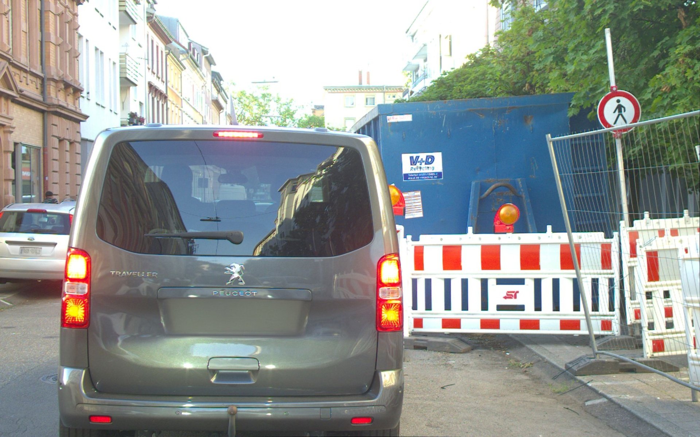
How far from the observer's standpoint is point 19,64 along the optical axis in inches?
1161

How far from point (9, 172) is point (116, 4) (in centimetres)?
1865

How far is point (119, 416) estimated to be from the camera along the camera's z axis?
6164 mm

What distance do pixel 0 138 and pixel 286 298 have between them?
76.6 feet

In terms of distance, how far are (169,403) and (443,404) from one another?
3.52 meters

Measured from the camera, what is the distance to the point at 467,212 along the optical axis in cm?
1384

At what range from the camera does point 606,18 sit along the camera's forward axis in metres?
13.9

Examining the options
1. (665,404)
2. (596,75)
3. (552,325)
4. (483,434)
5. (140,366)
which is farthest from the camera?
(596,75)

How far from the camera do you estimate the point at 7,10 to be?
30029 mm

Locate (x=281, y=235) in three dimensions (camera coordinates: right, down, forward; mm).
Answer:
(-346, 112, 6497)

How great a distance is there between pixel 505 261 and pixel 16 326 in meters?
6.29

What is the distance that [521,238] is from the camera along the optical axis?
13925mm

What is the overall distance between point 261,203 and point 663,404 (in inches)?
160

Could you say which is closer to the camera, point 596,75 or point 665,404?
point 665,404

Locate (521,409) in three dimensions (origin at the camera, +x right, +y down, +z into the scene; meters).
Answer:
(1.28, 1.43, 9.21)

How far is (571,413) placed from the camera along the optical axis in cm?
900

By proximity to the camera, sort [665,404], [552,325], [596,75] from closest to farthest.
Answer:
[665,404] → [552,325] → [596,75]

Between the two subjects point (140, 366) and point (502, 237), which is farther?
point (502, 237)

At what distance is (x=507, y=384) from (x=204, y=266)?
4772mm

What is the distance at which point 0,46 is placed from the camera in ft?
93.3

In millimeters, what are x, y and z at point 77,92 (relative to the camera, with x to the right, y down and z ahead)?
(-8150, -3631, 37606)

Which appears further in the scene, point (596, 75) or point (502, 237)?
point (596, 75)

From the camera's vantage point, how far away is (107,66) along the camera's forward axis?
4547 centimetres
